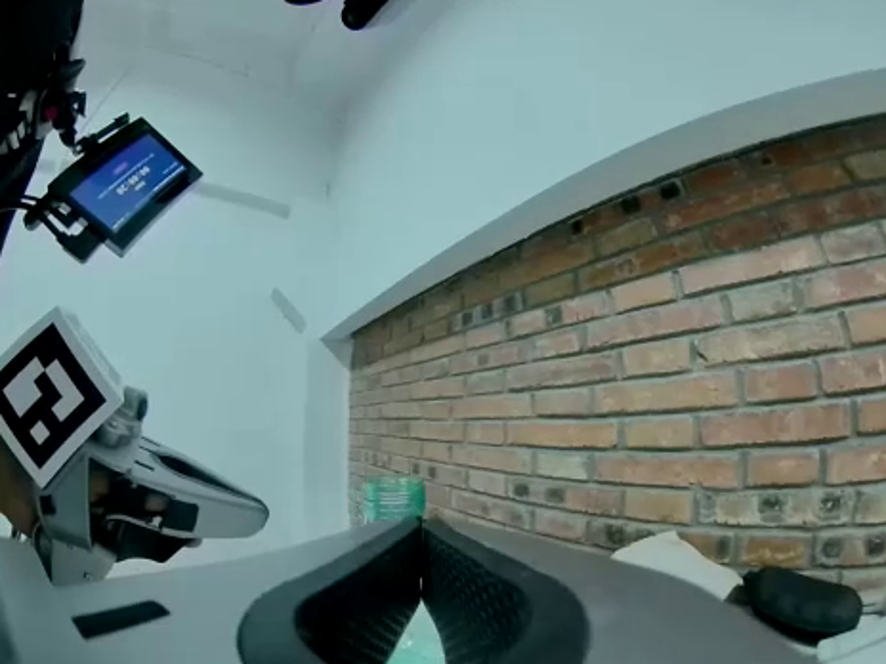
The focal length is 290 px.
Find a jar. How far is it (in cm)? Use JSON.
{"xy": [394, 498], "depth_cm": 25.6}
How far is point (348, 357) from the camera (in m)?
1.308
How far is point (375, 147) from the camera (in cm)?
101.4
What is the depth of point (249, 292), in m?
1.185
